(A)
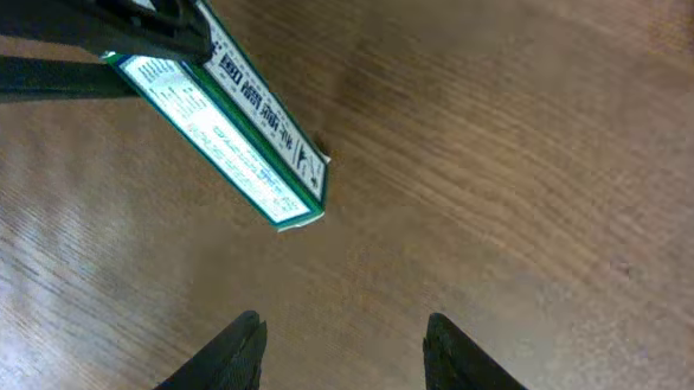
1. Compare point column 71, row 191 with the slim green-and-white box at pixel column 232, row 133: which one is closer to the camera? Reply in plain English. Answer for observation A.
The slim green-and-white box at pixel column 232, row 133 is closer.
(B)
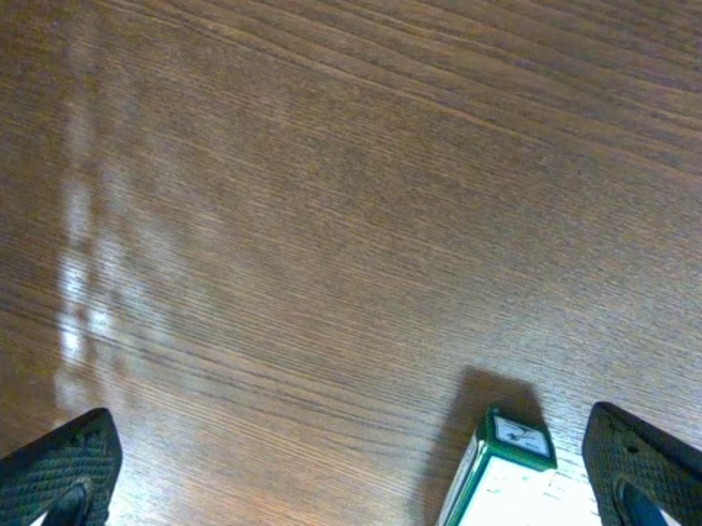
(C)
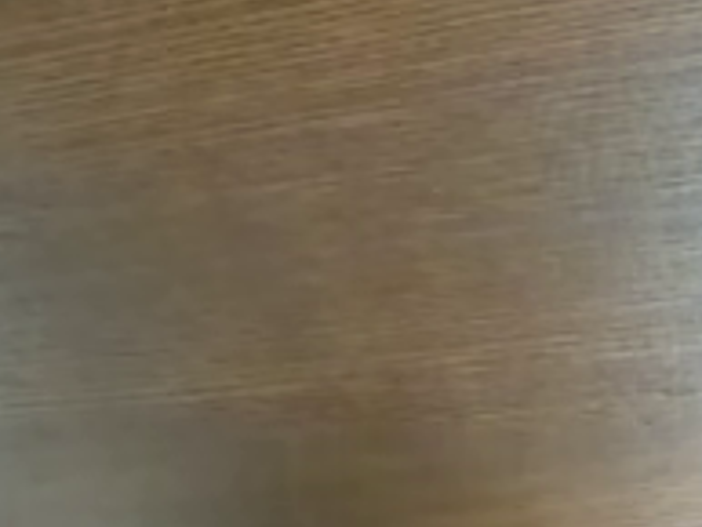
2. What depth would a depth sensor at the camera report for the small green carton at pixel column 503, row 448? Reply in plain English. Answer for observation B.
It's 20.0 cm away.
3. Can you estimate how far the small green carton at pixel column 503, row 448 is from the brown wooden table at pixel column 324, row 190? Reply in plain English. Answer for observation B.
Best guess: 13.3 cm.
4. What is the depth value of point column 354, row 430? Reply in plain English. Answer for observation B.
Around 23.9 cm.
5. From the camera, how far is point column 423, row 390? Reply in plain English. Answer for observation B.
22.4 cm.
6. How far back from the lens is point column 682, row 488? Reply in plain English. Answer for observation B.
Its depth is about 6.8 cm.
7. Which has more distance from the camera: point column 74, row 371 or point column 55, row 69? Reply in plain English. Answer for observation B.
Point column 74, row 371 is the farther one.
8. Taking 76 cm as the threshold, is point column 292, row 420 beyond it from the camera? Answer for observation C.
No.
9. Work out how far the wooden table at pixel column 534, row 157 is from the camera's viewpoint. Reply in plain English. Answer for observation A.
17.7 cm, roughly.
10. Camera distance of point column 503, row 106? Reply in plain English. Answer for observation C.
27.3 cm or so.
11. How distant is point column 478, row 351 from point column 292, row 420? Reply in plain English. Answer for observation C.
Just about 5.5 cm.
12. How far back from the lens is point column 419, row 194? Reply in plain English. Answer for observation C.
Around 28.7 cm.
